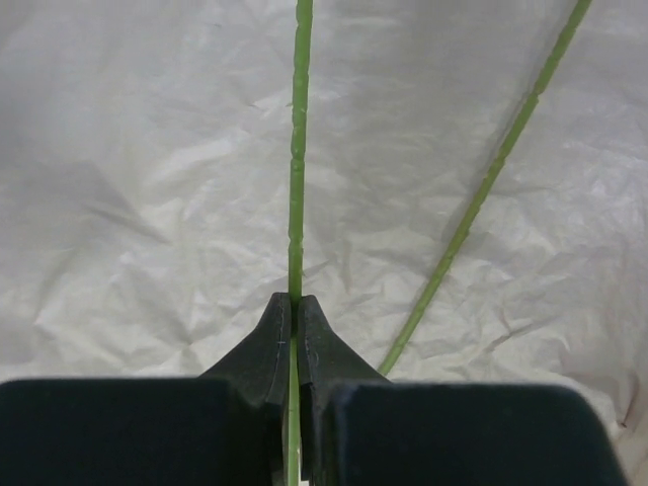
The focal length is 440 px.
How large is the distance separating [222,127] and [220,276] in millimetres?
76

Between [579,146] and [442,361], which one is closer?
[579,146]

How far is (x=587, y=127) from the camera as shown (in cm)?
18.7

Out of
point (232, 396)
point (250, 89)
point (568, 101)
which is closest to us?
point (232, 396)

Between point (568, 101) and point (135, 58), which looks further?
point (135, 58)

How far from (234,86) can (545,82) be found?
0.137m

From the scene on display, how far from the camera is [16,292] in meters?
0.241

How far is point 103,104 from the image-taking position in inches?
8.69

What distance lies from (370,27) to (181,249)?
0.140 meters

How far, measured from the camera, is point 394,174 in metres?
0.204

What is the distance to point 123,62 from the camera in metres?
0.215

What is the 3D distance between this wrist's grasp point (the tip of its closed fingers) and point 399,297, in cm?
8.0

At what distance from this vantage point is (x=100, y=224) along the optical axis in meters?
0.230

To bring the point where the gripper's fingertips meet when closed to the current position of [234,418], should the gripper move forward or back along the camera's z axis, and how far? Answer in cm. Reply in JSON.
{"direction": "back", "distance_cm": 11.3}

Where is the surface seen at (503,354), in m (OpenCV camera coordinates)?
(0.081, 0.051, 0.202)

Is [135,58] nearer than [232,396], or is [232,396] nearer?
[232,396]

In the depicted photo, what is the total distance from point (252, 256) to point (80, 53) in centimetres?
13.8

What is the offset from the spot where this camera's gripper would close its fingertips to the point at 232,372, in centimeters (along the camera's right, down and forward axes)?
(-0.7, 0.3, -7.0)

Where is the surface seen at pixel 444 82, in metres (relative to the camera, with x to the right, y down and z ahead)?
(0.052, -0.070, 0.193)

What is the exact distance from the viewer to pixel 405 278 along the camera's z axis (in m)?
0.212

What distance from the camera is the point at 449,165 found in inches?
7.83

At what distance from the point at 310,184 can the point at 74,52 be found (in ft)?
0.464

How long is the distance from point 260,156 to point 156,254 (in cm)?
7.7

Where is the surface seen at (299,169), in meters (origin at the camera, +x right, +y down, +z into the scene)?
(-0.012, -0.035, 0.210)

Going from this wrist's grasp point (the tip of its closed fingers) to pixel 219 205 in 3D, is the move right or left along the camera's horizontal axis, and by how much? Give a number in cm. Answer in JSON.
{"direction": "left", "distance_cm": 4.4}

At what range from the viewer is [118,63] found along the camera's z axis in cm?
21.6

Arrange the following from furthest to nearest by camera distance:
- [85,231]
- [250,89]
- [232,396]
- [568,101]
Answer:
[85,231], [250,89], [568,101], [232,396]
